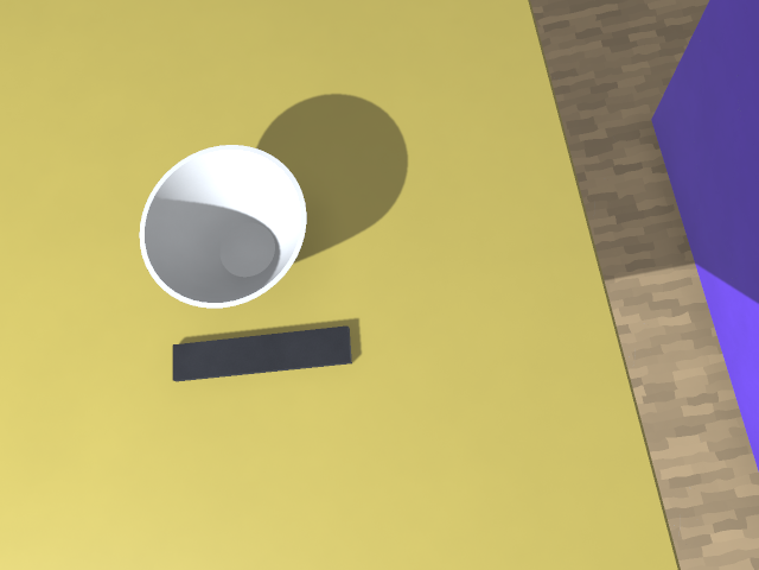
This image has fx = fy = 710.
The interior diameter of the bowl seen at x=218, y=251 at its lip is 4.0 inches.
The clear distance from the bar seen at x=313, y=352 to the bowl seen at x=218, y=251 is 1.2 inches.
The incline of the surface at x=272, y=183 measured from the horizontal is 60°.
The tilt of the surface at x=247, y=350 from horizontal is 0°.
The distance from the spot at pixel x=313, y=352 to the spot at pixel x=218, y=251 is 4.0 inches.
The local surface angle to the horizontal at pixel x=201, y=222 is 57°.
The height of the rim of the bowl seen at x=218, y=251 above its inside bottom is 2.0 inches.
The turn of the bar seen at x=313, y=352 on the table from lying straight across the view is 5°.
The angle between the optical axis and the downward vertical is 17°.
